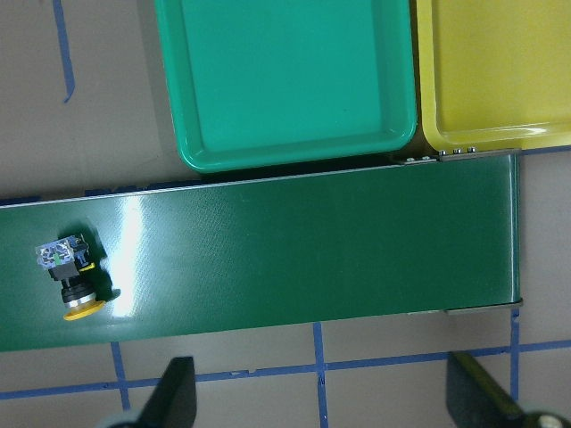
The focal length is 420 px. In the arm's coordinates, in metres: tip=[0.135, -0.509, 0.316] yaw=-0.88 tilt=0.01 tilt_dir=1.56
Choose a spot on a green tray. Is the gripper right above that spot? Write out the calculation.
Green tray: pixel (277, 82)
Where the gripper would land: (301, 245)
Error right in the image ≈ -0.021 m
Error up in the image ≈ 0.169 m
Image right, in the arm's axes = (cos(yaw), sin(yaw)) = (cos(-0.88), sin(-0.88)) = (0.637, -0.771)
Image up, in the arm's axes = (-sin(yaw), cos(yaw)) = (0.771, 0.637)
Move = error right × image right + error up × image up = -0.021 × (0.637, -0.771) + 0.169 × (0.771, 0.637) = (0.117, 0.124) m
Target = tip + move = (0.135, -0.509) + (0.117, 0.124) = (0.252, -0.385) m
Distance to move = √(0.117² + 0.124²) = 0.170 m
Lined up (within 0.02 m)? 0.170 ≥ 0.02, so no
